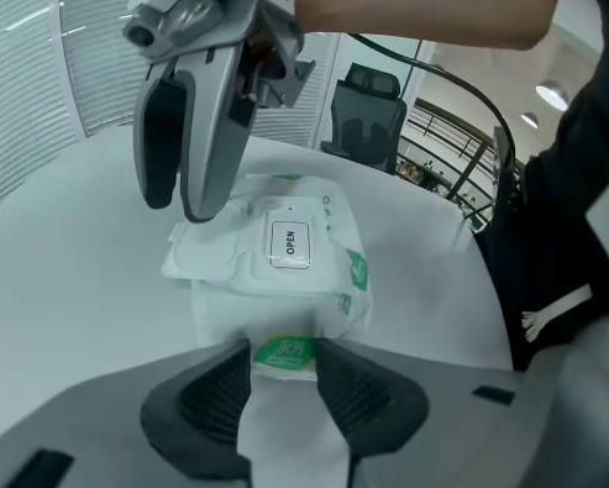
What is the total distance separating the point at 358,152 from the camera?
0.985 metres

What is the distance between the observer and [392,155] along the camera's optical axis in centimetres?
97.5

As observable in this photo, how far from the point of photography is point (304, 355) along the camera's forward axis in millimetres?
121

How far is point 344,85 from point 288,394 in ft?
4.055

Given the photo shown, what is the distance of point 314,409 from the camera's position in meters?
0.103

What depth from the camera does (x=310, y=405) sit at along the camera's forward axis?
10.4 centimetres

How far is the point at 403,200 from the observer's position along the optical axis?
31.2 centimetres

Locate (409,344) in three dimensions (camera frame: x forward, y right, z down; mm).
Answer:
(151, 98, 91)

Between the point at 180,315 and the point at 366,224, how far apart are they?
0.229m

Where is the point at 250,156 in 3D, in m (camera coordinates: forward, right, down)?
(0.295, -0.091, -0.152)

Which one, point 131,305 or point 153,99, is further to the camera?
point 131,305

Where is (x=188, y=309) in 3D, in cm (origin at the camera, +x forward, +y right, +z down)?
(12.1, -8.7, 5.0)

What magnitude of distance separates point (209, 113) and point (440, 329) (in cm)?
26.1

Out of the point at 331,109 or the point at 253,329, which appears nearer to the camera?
the point at 253,329

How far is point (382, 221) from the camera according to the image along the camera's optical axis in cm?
25.5

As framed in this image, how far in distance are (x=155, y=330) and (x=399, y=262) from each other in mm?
251

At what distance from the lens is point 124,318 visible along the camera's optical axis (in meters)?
0.100

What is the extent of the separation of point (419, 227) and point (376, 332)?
7.67 inches

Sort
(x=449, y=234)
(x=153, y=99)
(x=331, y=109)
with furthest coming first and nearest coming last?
(x=331, y=109) > (x=449, y=234) > (x=153, y=99)

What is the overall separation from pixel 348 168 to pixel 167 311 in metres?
0.355

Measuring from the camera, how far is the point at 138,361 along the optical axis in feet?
0.286

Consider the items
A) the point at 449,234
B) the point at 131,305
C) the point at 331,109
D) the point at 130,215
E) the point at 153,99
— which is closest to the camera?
the point at 153,99

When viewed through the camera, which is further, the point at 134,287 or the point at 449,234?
the point at 449,234
